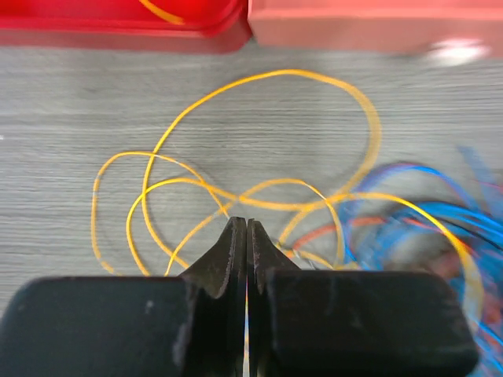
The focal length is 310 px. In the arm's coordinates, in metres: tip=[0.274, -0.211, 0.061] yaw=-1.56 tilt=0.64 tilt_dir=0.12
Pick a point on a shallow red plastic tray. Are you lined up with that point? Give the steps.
Shallow red plastic tray: at (215, 27)
Going straight down, the gripper lands at: (252, 197)
Error right in the image ≈ -0.013 m
Error up in the image ≈ 0.089 m
Image right, in the arm's axes = (cos(yaw), sin(yaw)) = (cos(-1.56), sin(-1.56)) = (0.011, -1.000)
Image up, in the arm's axes = (-sin(yaw), cos(yaw)) = (1.000, 0.011)
Move = error right × image right + error up × image up = -0.013 × (0.011, -1.000) + 0.089 × (1.000, 0.011) = (0.089, 0.014) m
Goal = tip + move = (0.274, -0.211) + (0.089, 0.014) = (0.363, -0.197) m
Distance to move = √(0.089² + 0.014²) = 0.090 m
Lined up (within 0.02 m)? 0.090 ≥ 0.02, so no
